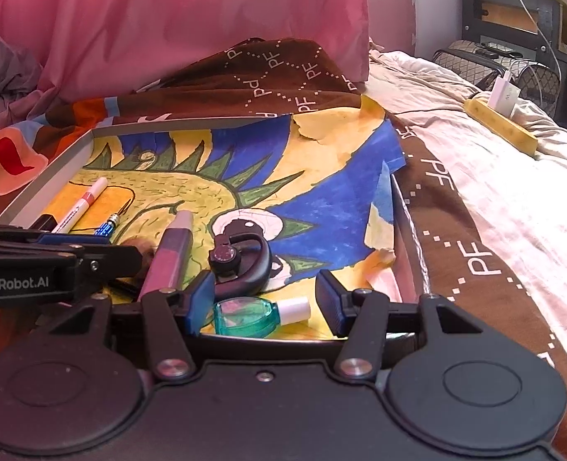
Which sits closer to the camera, the yellow power strip at (x=501, y=125) or the brush at (x=171, y=256), in this frame? Tell me briefly. -> The nearer one is the brush.
What is the direct line distance between the brown patterned cloth at (x=290, y=74) and the pink curtain at (x=186, y=15)? I need it in cm. Tell me briefly. -> About 26.4 cm, straight-line.
closest to cam between the beige sheet at (x=497, y=186) and the green bottle at (x=248, y=318)? Tell me briefly. -> It looks like the green bottle is nearer.
Can you tell how far the brown patterned cloth at (x=290, y=74) is from the camera? I need it in cm. Tell me briefly. -> That's 50.3 cm.
Q: distance between the green bottle at (x=248, y=318) and the yellow power strip at (x=501, y=125)? I need it in cm. Tell me briefly. -> About 48.1 cm, straight-line.
Range to the spot at (x=143, y=131)? I need it in cm. Tell me briefly. -> 35.1 cm from the camera.
Compute the depth of the pink curtain at (x=186, y=15) in camera coordinates. I need it in cm. Tell me briefly. -> Maybe 50.2 cm.
Which object, the spot at (x=156, y=22) or the spot at (x=486, y=193), has more distance to the camera? Tell me briefly. -> The spot at (x=156, y=22).
